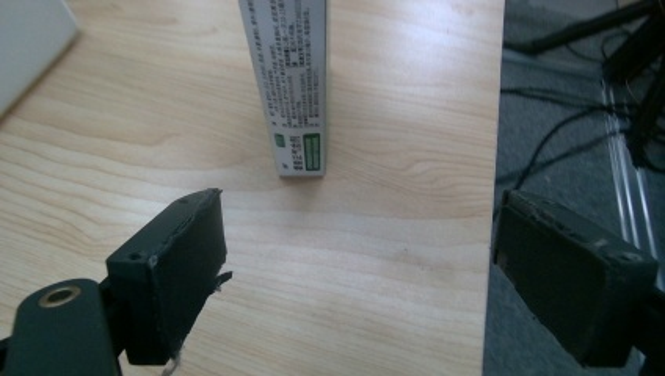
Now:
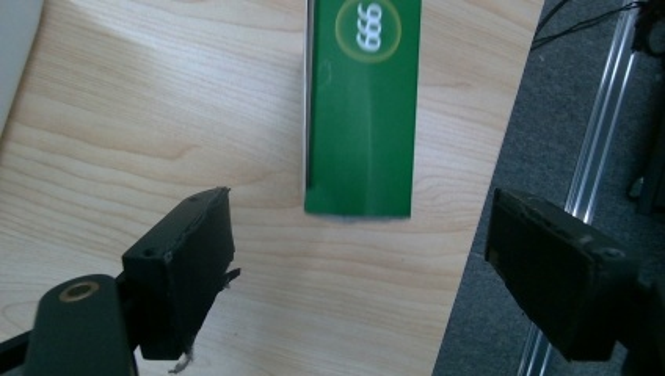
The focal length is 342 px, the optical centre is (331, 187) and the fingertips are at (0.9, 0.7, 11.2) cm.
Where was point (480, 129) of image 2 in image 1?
[470, 118]
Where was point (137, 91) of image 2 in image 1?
[132, 93]
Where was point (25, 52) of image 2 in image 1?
[43, 64]
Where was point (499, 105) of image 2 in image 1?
[484, 99]
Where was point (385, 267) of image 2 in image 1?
[384, 258]
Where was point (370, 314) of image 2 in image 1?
[371, 323]
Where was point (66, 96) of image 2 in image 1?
[67, 97]
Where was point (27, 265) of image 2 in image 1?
out of view
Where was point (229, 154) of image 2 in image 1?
[209, 141]
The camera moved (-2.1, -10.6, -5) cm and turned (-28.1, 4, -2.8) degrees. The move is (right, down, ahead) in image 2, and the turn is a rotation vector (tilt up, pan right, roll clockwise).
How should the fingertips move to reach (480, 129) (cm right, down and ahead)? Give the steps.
In image 1: (470, 118)
Lens distortion: small
With the camera's turn undone = (470, 118) rotated by (28.1, -4, 2.8) degrees = (483, -80)
Parallax in y = -80 - 129 = -209 px
Pixels from centre = -80 - 187 = -267 px
Depth = (focal length × move down - pixels from centre × move ahead) / parallax = (342 × (-10.6) - (-267) × (-5)) / (-209) = (-3625.2 - 1335) / (-209) = -4960.2 / (-209) = 23.7 cm
Right of the camera = (x - centre x) × depth / focal length = (480 - 331) × 23.7 / 342 = 10.3 cm
Down from the camera = (y - centre y) × depth / focal length = (129 - 187) × 23.7 / 342 = -4.0 cm
From the fingertips = (right, down, depth) - fingertips = (10.3, -4.0, 23.7) - (0.9, 0.7, 11.2) = (9.4, -4.7, 12.5) cm
Is that point where the fingertips would close? no
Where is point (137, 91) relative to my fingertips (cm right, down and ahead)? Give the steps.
In image 1: (132, 93)
Lens distortion: small
With the camera's turn undone = (132, 93) rotated by (28.1, -4, 2.8) degrees = (32, -168)
Parallax in y = -168 - 91 = -259 px
Pixels from centre = -168 - 187 = -355 px
Depth = (focal length × move down - pixels from centre × move ahead) / parallax = (342 × (-10.6) - (-355) × (-5)) / (-259) = (-3625.2 - 1775) / (-259) = -5400.2 / (-259) = 20.9 cm
Right of the camera = (x - centre x) × depth / focal length = (137 - 331) × 20.9 / 342 = -11.9 cm
Down from the camera = (y - centre y) × depth / focal length = (91 - 187) × 20.9 / 342 = -5.9 cm
From the fingertips = (right, down, depth) - fingertips = (-11.9, -5.9, 20.9) - (0.9, 0.7, 11.2) = (-12.8, -6.6, 9.7) cm
Is that point where the fingertips would close? no
